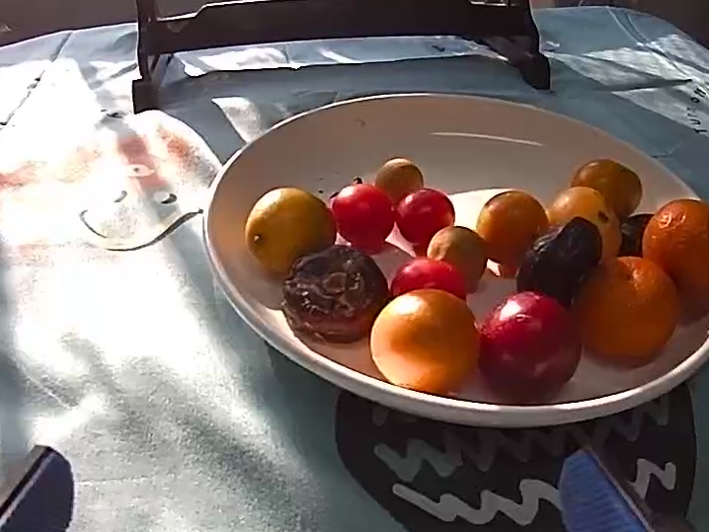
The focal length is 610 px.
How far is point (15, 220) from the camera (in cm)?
32.5
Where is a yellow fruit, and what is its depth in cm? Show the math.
Position in the image: (289, 223)
Edges: (251, 252), (323, 201)
Apparent size = sqrt((323 - 251)^2 + (252 - 201)^2) = 88 px
Real size ≈ 3.9 cm
Distance = focal length * real size / apparent size = 610 * 3.9 / 88 = 27.0 cm
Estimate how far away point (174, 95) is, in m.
0.48
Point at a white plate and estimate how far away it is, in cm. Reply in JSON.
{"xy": [475, 147], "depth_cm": 36.5}
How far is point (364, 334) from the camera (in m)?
0.24
